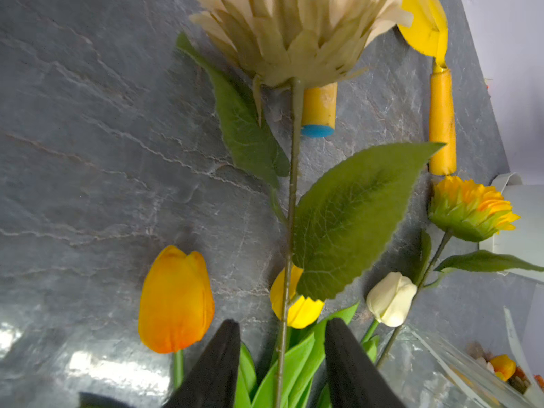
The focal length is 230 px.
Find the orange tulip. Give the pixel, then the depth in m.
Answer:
(175, 300), 0.106 m

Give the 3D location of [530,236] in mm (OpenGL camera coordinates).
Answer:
(361, -43, -308)

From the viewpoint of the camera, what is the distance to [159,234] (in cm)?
12.6

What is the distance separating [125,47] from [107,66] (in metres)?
0.012

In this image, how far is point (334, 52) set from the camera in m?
0.094

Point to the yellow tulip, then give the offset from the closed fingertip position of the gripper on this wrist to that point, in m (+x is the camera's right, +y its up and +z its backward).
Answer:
(302, 310), offset (0.016, -0.012, -0.046)

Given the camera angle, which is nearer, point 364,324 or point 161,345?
point 161,345

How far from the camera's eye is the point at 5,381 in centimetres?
10.1

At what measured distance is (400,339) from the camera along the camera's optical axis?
0.761 feet

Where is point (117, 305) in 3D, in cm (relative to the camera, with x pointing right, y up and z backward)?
(-7.8, -4.8, -11.9)

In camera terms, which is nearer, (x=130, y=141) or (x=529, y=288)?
(x=130, y=141)

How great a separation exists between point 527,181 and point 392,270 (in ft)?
1.457

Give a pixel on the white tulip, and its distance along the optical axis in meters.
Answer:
(390,298), 0.199 meters

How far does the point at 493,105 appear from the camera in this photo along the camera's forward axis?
0.371 metres

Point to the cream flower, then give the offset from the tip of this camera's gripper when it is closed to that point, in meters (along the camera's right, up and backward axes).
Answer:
[295, 42], offset (0.006, 0.107, 0.009)

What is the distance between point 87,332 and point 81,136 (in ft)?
0.287

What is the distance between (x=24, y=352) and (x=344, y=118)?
22.8cm

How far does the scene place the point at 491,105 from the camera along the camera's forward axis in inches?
14.60

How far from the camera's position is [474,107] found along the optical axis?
31.6cm

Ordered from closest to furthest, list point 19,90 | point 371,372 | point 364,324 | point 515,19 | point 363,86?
point 371,372, point 19,90, point 363,86, point 364,324, point 515,19

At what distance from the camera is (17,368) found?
103 mm
